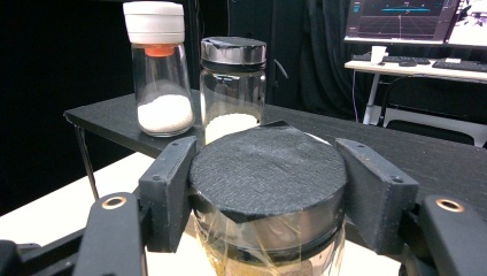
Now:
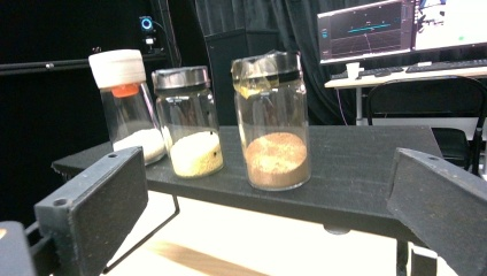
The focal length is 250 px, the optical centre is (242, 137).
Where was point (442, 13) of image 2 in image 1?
out of view
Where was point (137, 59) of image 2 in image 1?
[179, 16]
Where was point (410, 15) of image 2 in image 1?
[454, 3]
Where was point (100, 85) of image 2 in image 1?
[133, 40]
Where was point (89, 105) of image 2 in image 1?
[96, 43]
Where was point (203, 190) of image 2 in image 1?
hidden
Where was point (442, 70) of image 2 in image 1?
[471, 71]
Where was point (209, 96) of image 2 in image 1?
[262, 77]
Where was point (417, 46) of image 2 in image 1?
[451, 40]
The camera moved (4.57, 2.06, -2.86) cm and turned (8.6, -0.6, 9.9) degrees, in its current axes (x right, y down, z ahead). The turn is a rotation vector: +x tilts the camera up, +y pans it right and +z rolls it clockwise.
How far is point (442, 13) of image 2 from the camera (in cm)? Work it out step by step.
Match in image 1: out of view, so can't triangulate
Estimated depth: about 146.0 cm
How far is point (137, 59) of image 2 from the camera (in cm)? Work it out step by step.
Match in image 1: (179, 16)
Lens distortion: small
Without the rotation = (179, 16) rotated by (-8.6, 0.6, -9.9) degrees = (170, 71)
Disparity in x = 170 - 137 = 33 px
Pixels from centre = 170 - 242 = -72 px
Depth = (focal length * move right - pixels from centre * move ahead) / disparity = (250 * 4.57 - (-72) * (-2.86)) / 33 = (1142.5 - 205.92) / 33 = 936.58 / 33 = 28.4 cm
